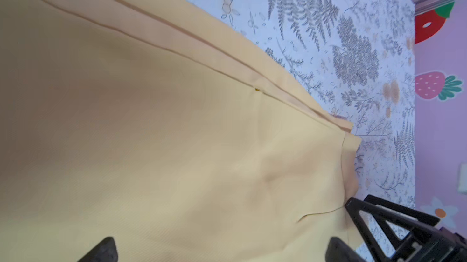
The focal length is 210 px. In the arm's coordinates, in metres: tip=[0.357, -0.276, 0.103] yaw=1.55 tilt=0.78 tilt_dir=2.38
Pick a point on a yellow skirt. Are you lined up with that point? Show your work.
Yellow skirt: pixel (114, 119)
Spot straight below the gripper: (159, 204)
Error right in the picture ≈ -0.034 m
Error up in the picture ≈ 0.060 m
Picture right, in the arm's axes = (cos(yaw), sin(yaw)) = (cos(1.55), sin(1.55)) = (0.021, 1.000)
Picture up, in the arm's axes = (-sin(yaw), cos(yaw)) = (-1.000, 0.021)
Move = error right × picture right + error up × picture up = -0.034 × (0.021, 1.000) + 0.060 × (-1.000, 0.021) = (-0.061, -0.033) m
Target = tip + move = (0.357, -0.276) + (-0.061, -0.033) = (0.296, -0.309) m
Length of the move = √((-0.061)² + (-0.033)²) = 0.069 m
Lined up (within 0.02 m)? 0.069 ≥ 0.02, so no
